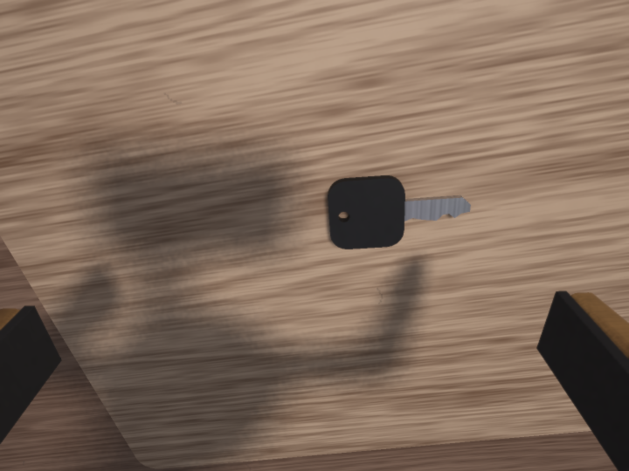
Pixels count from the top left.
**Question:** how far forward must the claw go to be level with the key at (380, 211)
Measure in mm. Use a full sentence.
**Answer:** Along where the gripper points, the separation between its tips and the key at (380, 211) is 59 mm.

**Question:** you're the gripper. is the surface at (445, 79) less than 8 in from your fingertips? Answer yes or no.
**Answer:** Yes.

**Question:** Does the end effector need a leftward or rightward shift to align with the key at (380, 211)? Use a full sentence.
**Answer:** With the gripper as reference, the key at (380, 211) sits to the right.

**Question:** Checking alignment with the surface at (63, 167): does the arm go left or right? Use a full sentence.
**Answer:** The side of the gripper that the surface at (63, 167) is on is the left.

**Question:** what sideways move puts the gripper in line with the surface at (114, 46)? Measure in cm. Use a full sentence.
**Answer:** In the left-right direction, the surface at (114, 46) is displaced from the claw by 5.5 cm to the left.

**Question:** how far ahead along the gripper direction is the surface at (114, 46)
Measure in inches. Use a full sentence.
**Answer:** Along where the gripper points, the separation between its tips and the surface at (114, 46) is 2.6 in.

